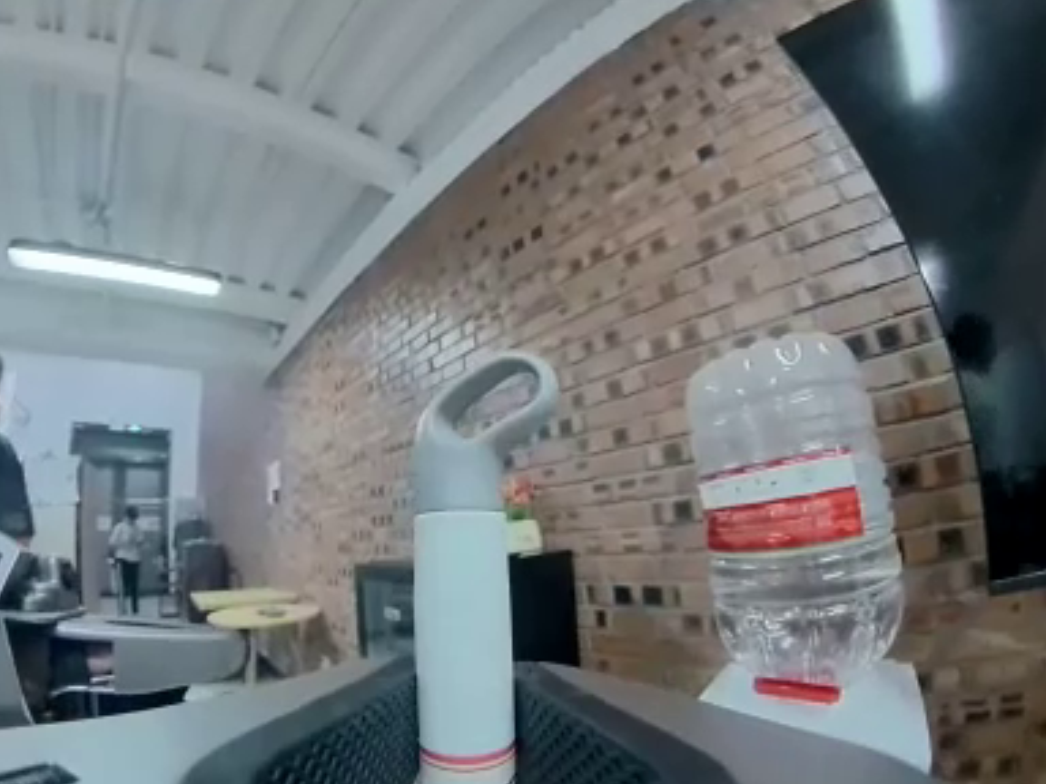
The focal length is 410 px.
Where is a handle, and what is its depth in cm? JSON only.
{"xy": [458, 475], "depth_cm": 8.6}
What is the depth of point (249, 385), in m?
3.983
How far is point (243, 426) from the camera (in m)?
4.017
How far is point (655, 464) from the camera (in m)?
0.900
